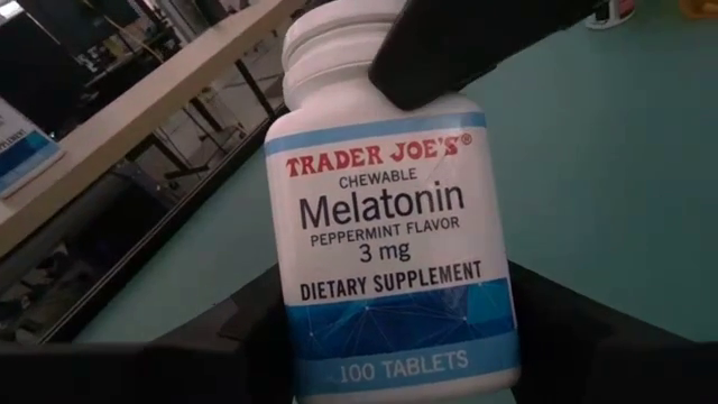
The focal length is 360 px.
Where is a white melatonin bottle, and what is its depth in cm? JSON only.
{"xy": [387, 258], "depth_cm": 7.0}
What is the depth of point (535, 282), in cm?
8.1
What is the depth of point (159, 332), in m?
0.311
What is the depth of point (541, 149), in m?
0.246
